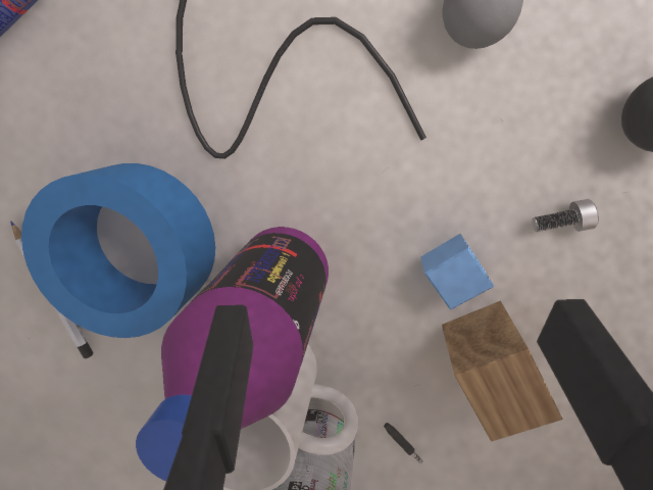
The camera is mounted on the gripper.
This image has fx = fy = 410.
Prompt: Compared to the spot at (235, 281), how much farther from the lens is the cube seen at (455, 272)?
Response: ~2.0 inches

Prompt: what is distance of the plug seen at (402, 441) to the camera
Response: ~13.1 inches

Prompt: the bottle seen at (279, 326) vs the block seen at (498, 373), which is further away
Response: the block

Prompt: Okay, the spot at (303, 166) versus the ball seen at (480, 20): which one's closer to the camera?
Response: the ball seen at (480, 20)

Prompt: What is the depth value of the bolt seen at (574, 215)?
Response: ~9.9 inches

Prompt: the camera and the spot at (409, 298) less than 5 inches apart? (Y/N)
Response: N

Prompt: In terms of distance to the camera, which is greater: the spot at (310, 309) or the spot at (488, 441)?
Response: the spot at (488, 441)

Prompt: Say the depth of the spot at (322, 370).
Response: ~12.9 inches

